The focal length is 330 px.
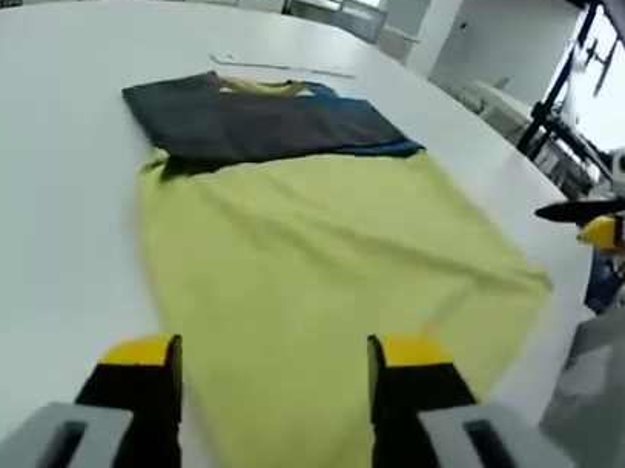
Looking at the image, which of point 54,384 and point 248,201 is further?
point 248,201

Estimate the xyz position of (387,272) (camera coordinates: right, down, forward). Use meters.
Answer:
(0.055, 0.028, 0.230)

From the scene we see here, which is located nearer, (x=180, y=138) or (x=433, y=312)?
(x=433, y=312)

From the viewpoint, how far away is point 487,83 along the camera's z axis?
4.155 metres

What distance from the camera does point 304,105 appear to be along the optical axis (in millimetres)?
379

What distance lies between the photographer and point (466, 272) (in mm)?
262

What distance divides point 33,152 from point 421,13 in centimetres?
477.6

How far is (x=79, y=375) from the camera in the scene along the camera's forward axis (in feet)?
0.370

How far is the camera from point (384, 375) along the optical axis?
81mm

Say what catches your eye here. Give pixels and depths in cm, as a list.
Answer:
- thin line marking (280,69): 48.3 cm
- yellow garment (301,257): 21.2 cm

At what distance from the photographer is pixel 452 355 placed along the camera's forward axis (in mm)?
201

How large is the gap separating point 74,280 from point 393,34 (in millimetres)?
4145

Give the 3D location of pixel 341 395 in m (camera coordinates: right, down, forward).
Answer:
(0.017, 0.086, 0.157)

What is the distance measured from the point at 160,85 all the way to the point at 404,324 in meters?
0.337

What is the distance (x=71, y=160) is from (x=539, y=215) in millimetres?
525

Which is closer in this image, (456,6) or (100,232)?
(100,232)

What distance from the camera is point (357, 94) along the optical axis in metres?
0.516

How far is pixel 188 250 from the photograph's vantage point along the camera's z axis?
181 millimetres
